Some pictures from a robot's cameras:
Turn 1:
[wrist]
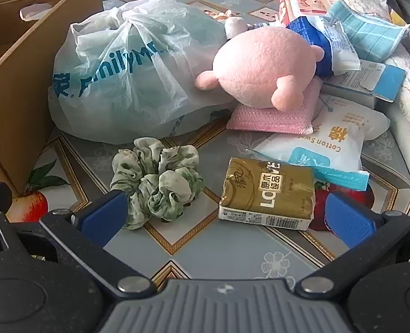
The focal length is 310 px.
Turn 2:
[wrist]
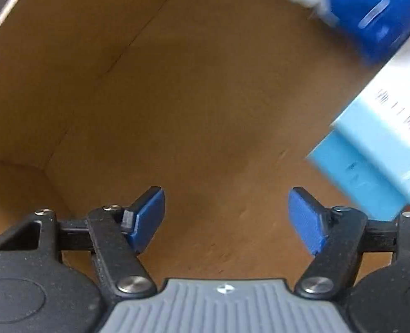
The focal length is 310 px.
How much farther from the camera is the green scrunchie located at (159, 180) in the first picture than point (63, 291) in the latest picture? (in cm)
17.9 centimetres
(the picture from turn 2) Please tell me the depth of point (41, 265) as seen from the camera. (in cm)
6.0 centimetres
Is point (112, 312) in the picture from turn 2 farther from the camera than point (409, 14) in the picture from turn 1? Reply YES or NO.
NO
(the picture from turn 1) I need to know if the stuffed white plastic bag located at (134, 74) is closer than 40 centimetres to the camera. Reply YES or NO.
YES
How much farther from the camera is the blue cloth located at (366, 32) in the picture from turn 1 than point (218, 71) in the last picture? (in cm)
13.1 centimetres
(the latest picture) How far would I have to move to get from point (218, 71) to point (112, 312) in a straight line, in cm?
19.8 centimetres
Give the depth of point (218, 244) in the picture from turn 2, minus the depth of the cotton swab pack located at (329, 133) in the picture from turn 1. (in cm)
-3.8 centimetres
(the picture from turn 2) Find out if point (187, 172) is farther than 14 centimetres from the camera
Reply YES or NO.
YES
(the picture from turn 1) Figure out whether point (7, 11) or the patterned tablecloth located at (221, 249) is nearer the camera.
the patterned tablecloth located at (221, 249)
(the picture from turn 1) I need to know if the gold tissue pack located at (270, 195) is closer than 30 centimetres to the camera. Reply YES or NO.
YES
